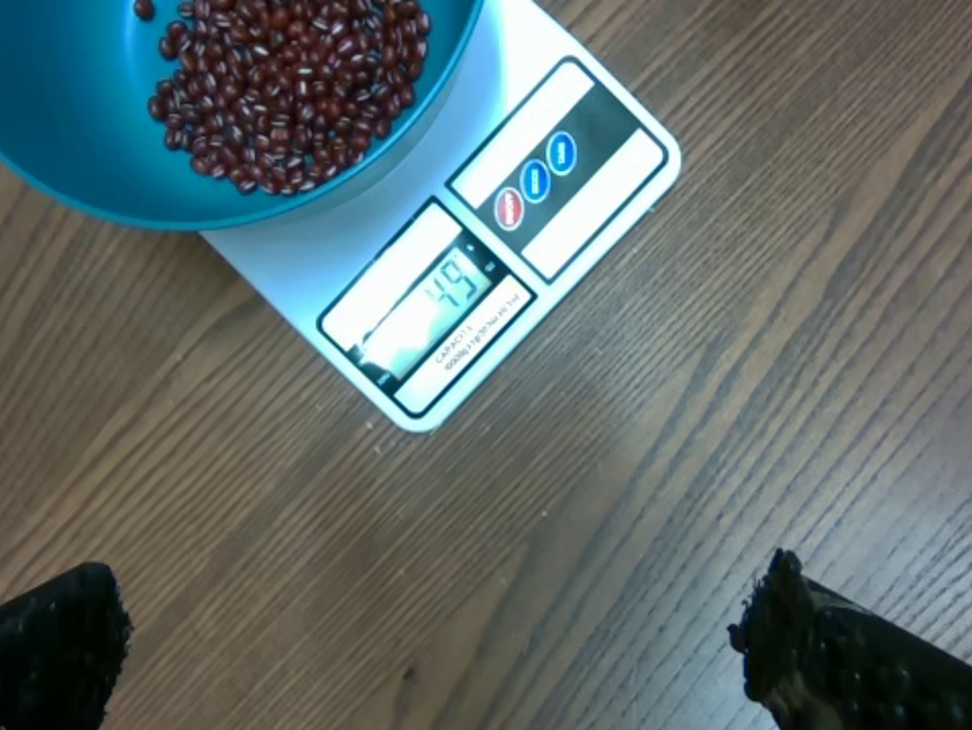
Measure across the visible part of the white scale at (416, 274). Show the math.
True span ≈ 15.1 cm
Opposite edges: (310, 340), (593, 58)
Span in the image = √((593 − 310)² + (340 − 58)²) = 400 px
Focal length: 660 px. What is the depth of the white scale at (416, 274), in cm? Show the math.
Distance = focal length × true span / span in the image = 660 × 15.1 / 400 = 24.9 cm
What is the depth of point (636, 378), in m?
0.26
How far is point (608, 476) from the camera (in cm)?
26.5
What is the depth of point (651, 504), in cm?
26.3
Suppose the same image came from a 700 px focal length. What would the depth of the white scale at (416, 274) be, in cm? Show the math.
Distance = focal length × true span / span in the image = 700 × 15.1 / 400 = 26.4 cm
